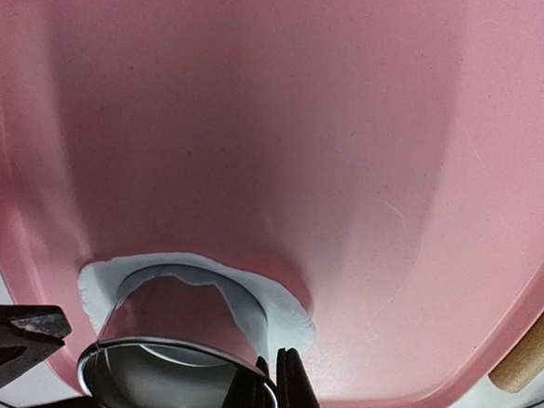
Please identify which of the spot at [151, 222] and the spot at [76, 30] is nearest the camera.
the spot at [76, 30]
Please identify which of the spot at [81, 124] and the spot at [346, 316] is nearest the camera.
the spot at [81, 124]
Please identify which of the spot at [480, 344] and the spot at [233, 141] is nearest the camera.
the spot at [233, 141]
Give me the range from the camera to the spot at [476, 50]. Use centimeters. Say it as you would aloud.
seven centimetres
